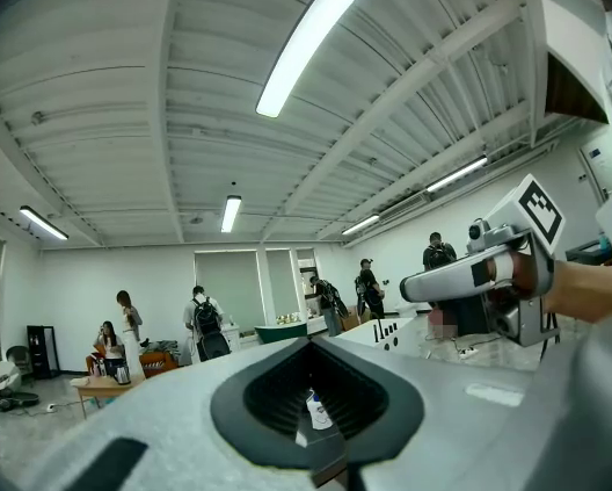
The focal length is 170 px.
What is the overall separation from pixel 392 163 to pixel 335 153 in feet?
3.867

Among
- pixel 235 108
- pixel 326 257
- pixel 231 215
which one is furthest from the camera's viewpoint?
pixel 326 257

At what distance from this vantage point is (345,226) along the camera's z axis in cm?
473.0

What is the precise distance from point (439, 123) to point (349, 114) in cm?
133.9

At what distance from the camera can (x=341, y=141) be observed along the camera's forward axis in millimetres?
1897

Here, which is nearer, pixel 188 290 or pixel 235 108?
pixel 235 108

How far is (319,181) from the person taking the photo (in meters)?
2.473

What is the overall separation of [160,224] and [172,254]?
89.0 cm

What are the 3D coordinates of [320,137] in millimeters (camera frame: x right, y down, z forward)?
(170, -1284, 1896)

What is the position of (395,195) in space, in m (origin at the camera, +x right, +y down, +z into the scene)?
(2.069, -1.168, 3.713)

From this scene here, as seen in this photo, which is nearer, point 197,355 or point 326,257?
point 197,355

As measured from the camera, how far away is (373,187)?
324.4 centimetres

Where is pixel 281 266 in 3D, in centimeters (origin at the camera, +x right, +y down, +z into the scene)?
(-70.3, 58.8, 485.7)

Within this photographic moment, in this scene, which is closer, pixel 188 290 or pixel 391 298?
pixel 188 290

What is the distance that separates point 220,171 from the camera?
81.26 inches

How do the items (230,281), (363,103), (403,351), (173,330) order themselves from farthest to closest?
1. (230,281)
2. (173,330)
3. (403,351)
4. (363,103)

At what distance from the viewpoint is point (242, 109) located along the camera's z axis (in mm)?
1358

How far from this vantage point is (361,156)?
7.610 ft

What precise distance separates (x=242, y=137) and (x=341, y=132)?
3.686 ft

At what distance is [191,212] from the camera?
2.467 m

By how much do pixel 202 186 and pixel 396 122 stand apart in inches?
106.69

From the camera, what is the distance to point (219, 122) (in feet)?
4.644

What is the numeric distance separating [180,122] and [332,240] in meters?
5.261
